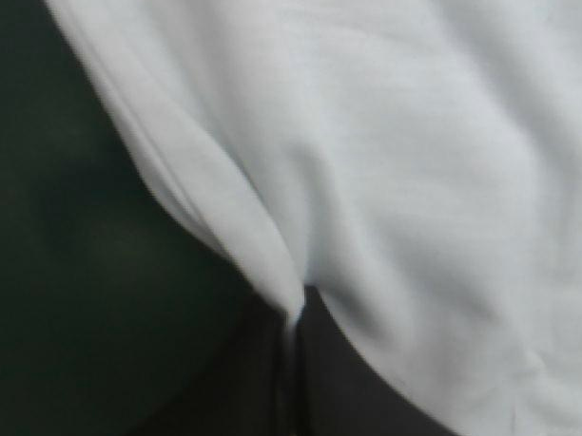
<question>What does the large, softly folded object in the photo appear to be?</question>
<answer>It appears to be a piece of fabric, although the image is too blurred to identify the exact item.</answer>
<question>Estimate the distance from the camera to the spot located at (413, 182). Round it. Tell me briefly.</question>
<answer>Depth: 4 in.</answer>
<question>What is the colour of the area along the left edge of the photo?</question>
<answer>The area is a very dark, nearly black green.</answer>
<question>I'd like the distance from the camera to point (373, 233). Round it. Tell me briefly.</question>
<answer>Point (373, 233) sits about 4 in away.</answer>
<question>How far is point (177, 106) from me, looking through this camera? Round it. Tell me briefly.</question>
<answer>Somewhere near 4 in.</answer>
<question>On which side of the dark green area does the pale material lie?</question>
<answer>To its right.</answer>
